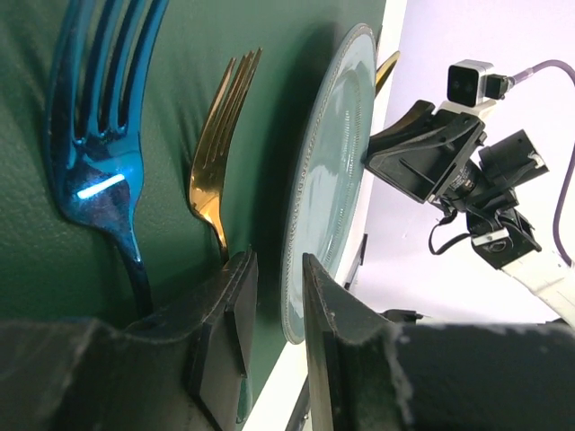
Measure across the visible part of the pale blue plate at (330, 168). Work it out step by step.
True size ≈ 19.3 cm
Opposite edges: (292, 342), (361, 24)
Size in the image = √((361 - 292)² + (342 - 24)²) = 325 px
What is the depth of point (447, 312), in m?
0.915
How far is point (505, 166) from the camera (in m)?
0.397
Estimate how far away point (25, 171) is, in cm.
6.5
